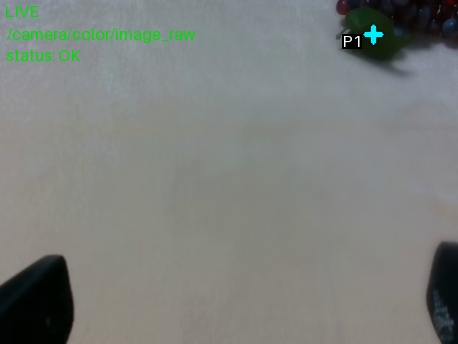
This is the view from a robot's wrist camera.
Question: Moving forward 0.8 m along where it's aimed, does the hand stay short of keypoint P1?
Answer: no

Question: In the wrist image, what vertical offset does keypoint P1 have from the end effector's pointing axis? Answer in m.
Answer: 0.033 m up

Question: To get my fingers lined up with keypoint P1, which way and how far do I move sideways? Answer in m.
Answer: 0.139 m to the right

